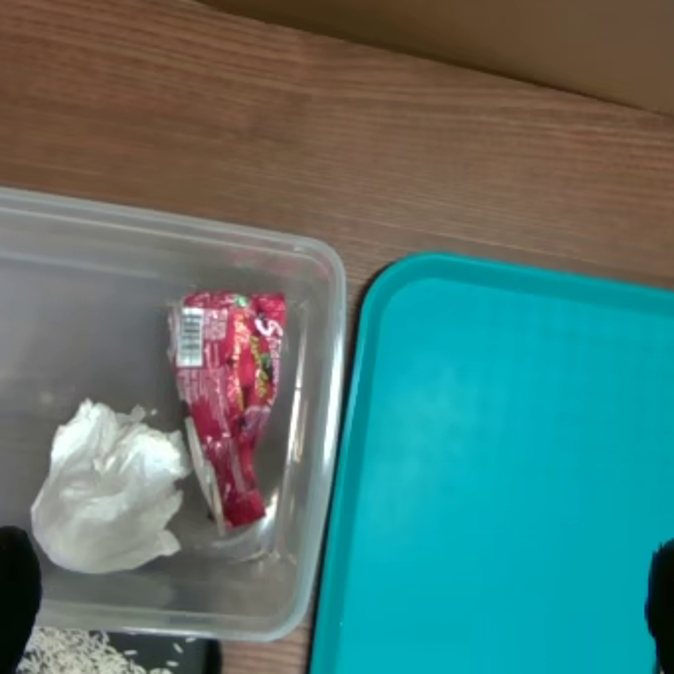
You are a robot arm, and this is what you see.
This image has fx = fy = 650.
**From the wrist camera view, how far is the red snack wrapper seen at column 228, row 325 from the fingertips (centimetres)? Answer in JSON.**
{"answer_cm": 29}

